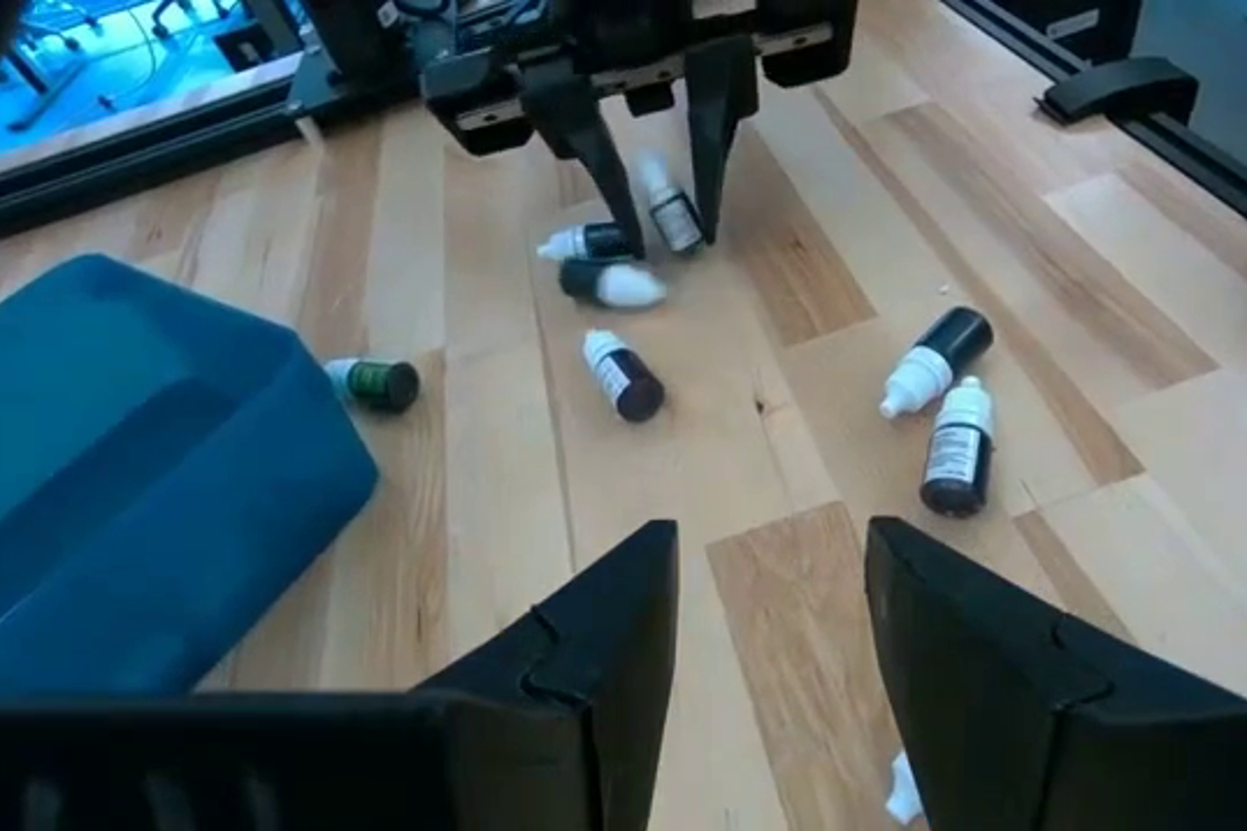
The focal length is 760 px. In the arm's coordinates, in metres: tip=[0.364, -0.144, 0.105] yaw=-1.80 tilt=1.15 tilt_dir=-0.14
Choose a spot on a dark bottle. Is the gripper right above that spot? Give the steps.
Dark bottle: pixel (635, 391)
Going straight down, the gripper lands at: (840, 807)
Error right in the image ≈ -0.055 m
Error up in the image ≈ 0.137 m
Image right, in the arm's axes = (cos(yaw), sin(yaw)) = (cos(-1.80), sin(-1.80)) = (-0.227, -0.974)
Image up, in the arm's axes = (-sin(yaw), cos(yaw)) = (0.974, -0.227)
Move = error right · image right + error up · image up = -0.055 · (-0.227, -0.974) + 0.137 · (0.974, -0.227) = (0.146, 0.022) m
Goal = tip + move = (0.364, -0.144) + (0.146, 0.022) = (0.510, -0.122) m
Distance to move = √(0.146² + 0.022²) = 0.148 m
Lined up (within 0.02 m)? 0.148 ≥ 0.02, so no
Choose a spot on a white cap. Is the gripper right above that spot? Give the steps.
White cap: pixel (918, 381)
Going straight down, the gripper lands at: (840, 807)
Error right in the image ≈ 0.043 m
Error up in the image ≈ 0.121 m
Image right, in the arm's axes = (cos(yaw), sin(yaw)) = (cos(-1.80), sin(-1.80)) = (-0.227, -0.974)
Image up, in the arm's axes = (-sin(yaw), cos(yaw)) = (0.974, -0.227)
Move = error right · image right + error up · image up = 0.043 · (-0.227, -0.974) + 0.121 · (0.974, -0.227) = (0.108, -0.069) m
Goal = tip + move = (0.364, -0.144) + (0.108, -0.069) = (0.472, -0.213) m
Distance to move = √(0.108² + (-0.069)²) = 0.128 m
Lined up (within 0.02 m)? 0.128 ≥ 0.02, so no
